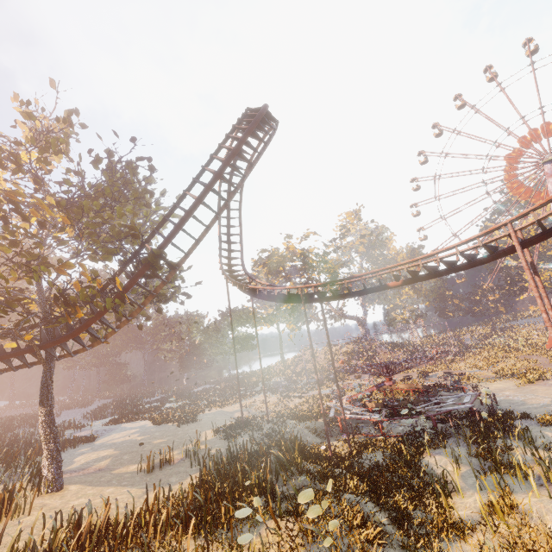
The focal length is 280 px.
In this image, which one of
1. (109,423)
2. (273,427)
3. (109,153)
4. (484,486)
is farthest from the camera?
(109,423)

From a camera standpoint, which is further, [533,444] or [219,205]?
[219,205]

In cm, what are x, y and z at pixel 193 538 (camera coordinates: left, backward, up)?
(261, -875, -833)

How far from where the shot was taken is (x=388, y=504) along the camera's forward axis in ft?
34.6

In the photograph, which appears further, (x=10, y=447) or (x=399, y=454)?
(x=10, y=447)

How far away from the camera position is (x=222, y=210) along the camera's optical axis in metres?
15.4

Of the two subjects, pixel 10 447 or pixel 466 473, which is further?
pixel 10 447

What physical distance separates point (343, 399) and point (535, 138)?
52.1m

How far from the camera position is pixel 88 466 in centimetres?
1769

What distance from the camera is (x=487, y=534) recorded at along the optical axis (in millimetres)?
8547

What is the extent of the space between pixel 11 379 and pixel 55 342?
80.3 meters

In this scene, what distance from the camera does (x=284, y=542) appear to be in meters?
7.66

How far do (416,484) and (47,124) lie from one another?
27.2 m

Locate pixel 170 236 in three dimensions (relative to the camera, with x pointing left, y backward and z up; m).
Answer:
(5.35, -13.98, 1.99)

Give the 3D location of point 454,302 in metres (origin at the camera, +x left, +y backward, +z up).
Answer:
(-48.31, -74.50, -7.10)

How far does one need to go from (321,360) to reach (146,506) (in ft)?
158

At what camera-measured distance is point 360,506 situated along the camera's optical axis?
904 cm

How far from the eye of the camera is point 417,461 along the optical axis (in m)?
13.2

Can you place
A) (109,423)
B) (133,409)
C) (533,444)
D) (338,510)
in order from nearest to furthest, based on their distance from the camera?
(338,510) < (533,444) < (109,423) < (133,409)

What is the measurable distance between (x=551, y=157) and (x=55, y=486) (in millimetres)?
65207

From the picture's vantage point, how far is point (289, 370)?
175ft

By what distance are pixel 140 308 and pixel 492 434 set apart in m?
19.8

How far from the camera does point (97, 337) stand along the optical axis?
48.0ft
